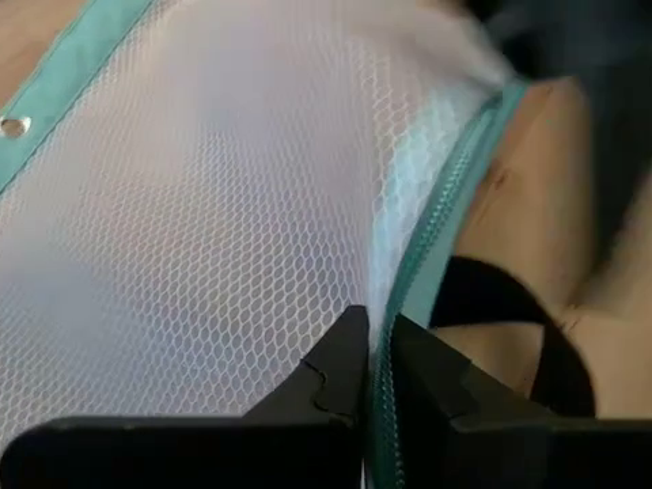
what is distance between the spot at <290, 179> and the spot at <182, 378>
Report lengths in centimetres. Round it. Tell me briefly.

approx 10 centimetres

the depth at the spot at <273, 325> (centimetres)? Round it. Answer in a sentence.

The depth is 19 centimetres.

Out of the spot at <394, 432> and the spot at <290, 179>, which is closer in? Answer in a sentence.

The spot at <394, 432> is nearer the lens.

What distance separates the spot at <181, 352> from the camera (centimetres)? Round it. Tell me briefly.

19 centimetres.

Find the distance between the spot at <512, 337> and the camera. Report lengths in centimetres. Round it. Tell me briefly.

About 27 centimetres from the camera.

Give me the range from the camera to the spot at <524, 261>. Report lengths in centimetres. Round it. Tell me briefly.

28 centimetres or so.

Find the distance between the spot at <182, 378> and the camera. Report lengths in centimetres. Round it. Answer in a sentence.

I'd estimate 18 centimetres.

